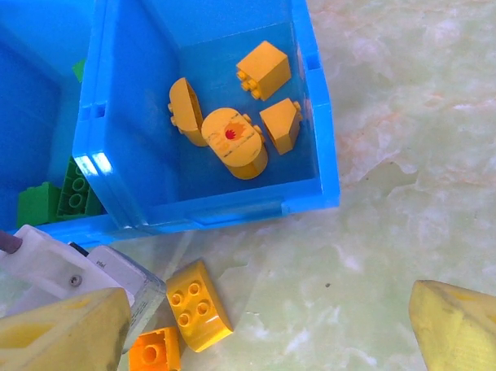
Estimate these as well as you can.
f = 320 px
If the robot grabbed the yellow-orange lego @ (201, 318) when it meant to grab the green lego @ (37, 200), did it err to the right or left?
right
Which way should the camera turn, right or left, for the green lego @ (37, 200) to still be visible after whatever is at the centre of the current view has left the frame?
left
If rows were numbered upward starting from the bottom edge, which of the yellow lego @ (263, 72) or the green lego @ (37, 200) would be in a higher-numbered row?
the yellow lego
